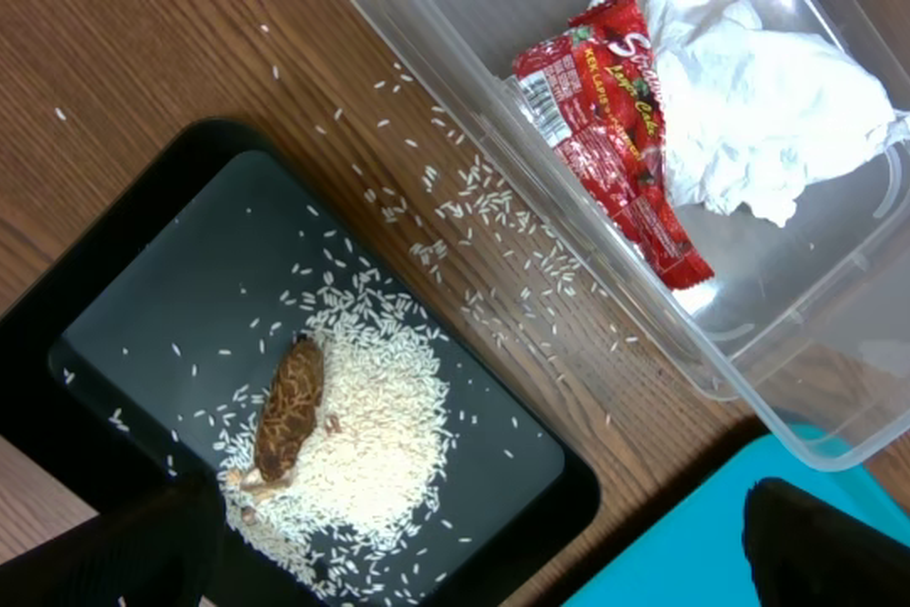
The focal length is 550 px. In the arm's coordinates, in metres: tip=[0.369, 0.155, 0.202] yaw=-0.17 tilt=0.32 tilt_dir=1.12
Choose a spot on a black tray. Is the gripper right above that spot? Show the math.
Black tray: pixel (213, 247)
Going straight down, the gripper lands at: (451, 311)
Offset right in the picture ≈ -0.123 m
Offset up in the picture ≈ 0.034 m
Picture right, in the arm's axes = (cos(yaw), sin(yaw)) = (cos(-0.17), sin(-0.17)) = (0.986, -0.169)
Picture up, in the arm's axes = (-sin(yaw), cos(yaw)) = (0.169, 0.986)
Move = offset right × picture right + offset up × picture up = -0.123 × (0.986, -0.169) + 0.034 × (0.169, 0.986) = (-0.116, 0.054) m
Goal = tip + move = (0.369, 0.155) + (-0.116, 0.054) = (0.253, 0.209) m
Length of the move = √((-0.116)² + 0.054²) = 0.128 m
Lined up (within 0.02 m)? 0.128 ≥ 0.02, so no
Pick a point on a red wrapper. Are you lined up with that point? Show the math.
Red wrapper: pixel (588, 78)
Going straight down, the gripper lands at: (451, 311)
Offset right in the picture ≈ 0.060 m
Offset up in the picture ≈ 0.113 m
Picture right, in the arm's axes = (cos(yaw), sin(yaw)) = (cos(-0.17), sin(-0.17)) = (0.986, -0.169)
Picture up, in the arm's axes = (-sin(yaw), cos(yaw)) = (0.169, 0.986)
Move = offset right × picture right + offset up × picture up = 0.060 × (0.986, -0.169) + 0.113 × (0.169, 0.986) = (0.078, 0.101) m
Goal = tip + move = (0.369, 0.155) + (0.078, 0.101) = (0.447, 0.256) m
Length of the move = √(0.078² + 0.101²) = 0.128 m
Lined up (within 0.02 m)? 0.128 ≥ 0.02, so no
